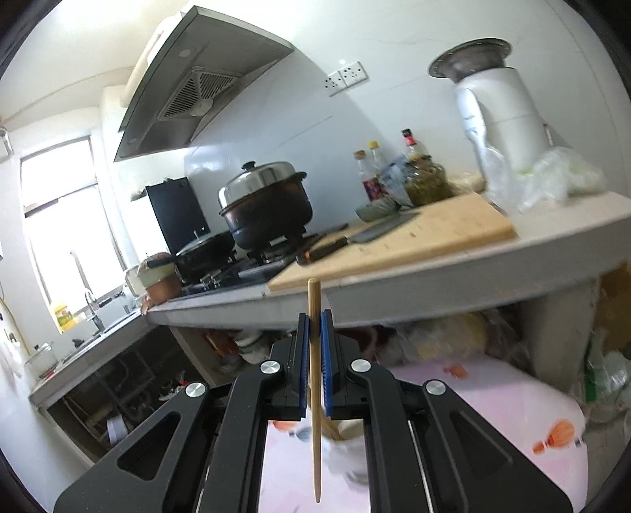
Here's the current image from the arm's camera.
Who is nearer to the camera, the wooden chopstick @ (316, 396) or the large pot @ (266, 205)?
the wooden chopstick
For a 20 centimeters opening, is the large pot @ (266, 205) narrow enough? Write 1 for yes and 0 for no.
0
